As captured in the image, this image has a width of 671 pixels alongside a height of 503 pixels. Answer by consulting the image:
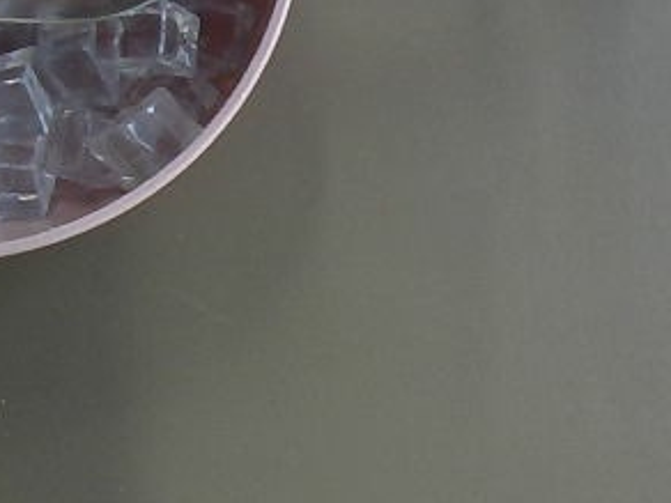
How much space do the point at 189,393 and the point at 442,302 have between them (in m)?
0.098

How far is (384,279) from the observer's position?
39.3cm

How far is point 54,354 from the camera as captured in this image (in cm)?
39.1

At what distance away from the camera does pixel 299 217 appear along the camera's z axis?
1.294ft

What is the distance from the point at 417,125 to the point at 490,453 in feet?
0.412

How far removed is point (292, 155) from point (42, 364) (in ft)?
0.382

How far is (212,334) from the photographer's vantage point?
1.286 feet

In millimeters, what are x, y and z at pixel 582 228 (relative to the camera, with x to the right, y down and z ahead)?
(93, -9, 395)

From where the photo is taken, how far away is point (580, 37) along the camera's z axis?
15.69 inches

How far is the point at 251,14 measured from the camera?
1.077ft

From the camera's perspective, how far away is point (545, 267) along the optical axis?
394mm

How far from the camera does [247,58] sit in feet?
1.051

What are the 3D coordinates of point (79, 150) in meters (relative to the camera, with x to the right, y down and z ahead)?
(-0.078, -0.031, 0.337)

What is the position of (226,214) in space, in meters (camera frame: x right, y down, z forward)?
(-0.039, -0.013, 0.394)

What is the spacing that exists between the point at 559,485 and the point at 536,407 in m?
0.031

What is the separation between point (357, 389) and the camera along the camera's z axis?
39.1 cm

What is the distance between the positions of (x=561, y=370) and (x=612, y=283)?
0.126 feet

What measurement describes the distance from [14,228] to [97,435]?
0.096m
